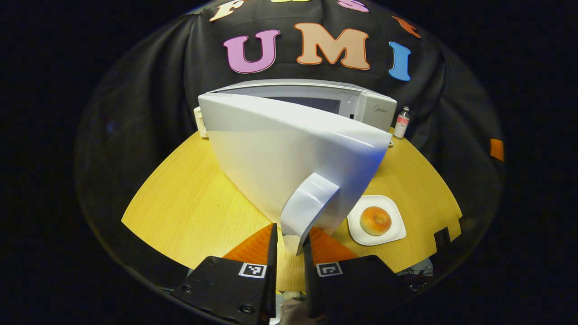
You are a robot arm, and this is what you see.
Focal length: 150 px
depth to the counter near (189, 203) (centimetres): 28.7
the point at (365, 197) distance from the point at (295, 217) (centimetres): 27.1
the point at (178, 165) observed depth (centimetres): 40.5
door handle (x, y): (307, 207)
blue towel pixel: Blue towel not found
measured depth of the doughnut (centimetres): 22.8
